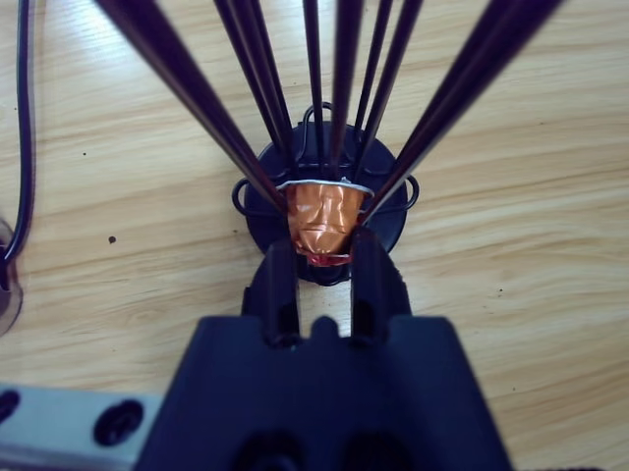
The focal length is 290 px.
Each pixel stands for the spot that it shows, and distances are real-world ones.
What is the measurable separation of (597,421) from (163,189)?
1.147ft

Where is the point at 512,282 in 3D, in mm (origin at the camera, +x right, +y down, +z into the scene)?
(134, 23, 205)

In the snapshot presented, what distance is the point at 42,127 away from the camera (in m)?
0.202

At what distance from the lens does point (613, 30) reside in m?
0.218

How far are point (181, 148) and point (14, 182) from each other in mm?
122

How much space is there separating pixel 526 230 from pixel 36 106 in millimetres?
362

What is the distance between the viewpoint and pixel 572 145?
0.694ft

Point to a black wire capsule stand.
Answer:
(381, 165)

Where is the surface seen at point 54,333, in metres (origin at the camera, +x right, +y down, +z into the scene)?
(-0.182, 0.057, 0.194)

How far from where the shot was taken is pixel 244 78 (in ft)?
0.680

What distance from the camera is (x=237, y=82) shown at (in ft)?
0.679

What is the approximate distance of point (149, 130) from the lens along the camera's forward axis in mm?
204

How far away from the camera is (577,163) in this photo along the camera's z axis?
8.30 inches

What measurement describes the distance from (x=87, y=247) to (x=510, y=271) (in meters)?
0.294

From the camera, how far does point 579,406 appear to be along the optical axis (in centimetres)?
20.2

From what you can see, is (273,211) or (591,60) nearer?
(273,211)
